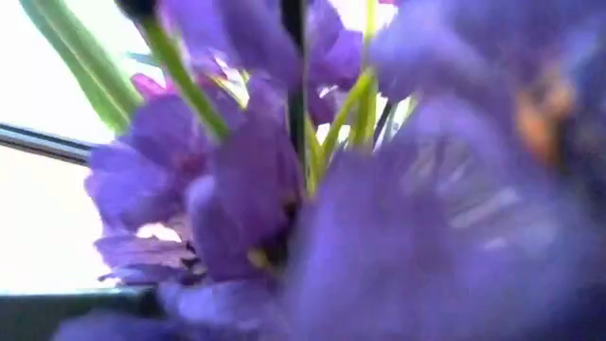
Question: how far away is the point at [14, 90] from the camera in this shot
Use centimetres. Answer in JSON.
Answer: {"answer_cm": 36.7}

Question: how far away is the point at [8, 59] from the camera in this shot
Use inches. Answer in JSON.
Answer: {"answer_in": 15.4}

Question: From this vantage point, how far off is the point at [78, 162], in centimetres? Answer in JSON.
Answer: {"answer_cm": 33.2}

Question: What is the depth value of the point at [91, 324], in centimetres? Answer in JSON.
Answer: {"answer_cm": 3.6}

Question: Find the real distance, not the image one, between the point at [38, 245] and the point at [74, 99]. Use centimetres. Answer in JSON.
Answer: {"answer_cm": 19.1}

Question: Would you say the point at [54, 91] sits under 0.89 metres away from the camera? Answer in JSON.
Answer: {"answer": true}

